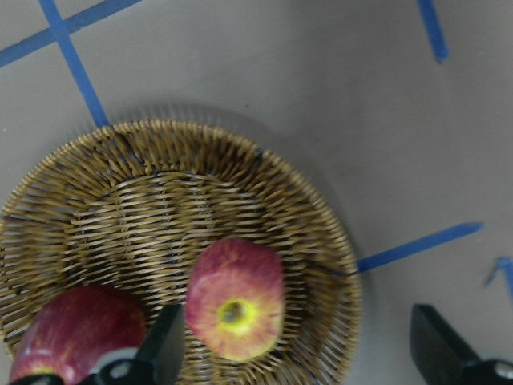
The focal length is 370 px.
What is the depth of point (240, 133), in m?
0.253
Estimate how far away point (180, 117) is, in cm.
25.4
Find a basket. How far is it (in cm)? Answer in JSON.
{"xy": [120, 210], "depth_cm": 26.3}
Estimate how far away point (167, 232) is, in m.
0.262
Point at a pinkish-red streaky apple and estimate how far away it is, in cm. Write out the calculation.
Location: (236, 298)
Opposite edges: (235, 238), (235, 360)
Size in the image = 360 - 238 = 122 px
True size ≈ 7.4 cm
Distance from the camera = focal length × true size / size in the image = 370 × 7.4 / 122 = 22.4 cm
